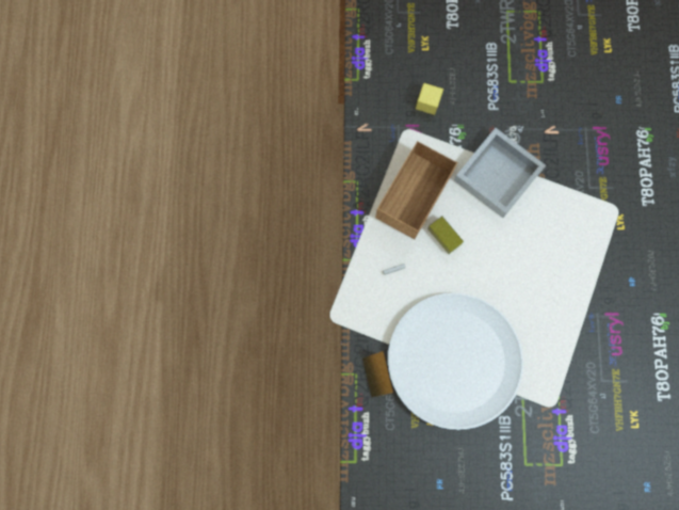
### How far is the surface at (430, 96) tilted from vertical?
90°

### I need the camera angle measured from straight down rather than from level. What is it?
12°

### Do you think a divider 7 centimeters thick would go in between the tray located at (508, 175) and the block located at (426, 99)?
yes

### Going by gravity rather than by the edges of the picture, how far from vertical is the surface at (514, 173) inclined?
90°

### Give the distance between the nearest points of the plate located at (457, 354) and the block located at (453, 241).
7 centimeters

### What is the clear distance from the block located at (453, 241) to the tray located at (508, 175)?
7 centimeters

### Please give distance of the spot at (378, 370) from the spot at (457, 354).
13 centimeters

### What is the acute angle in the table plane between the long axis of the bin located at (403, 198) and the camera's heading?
28°

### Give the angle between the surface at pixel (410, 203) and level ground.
0°

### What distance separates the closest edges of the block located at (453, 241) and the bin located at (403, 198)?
1 centimeter

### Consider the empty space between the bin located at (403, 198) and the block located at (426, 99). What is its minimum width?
8 centimeters

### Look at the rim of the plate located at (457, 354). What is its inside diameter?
21 centimeters

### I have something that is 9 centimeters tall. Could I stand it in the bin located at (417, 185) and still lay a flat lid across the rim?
no

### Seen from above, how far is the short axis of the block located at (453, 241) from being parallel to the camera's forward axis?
52°

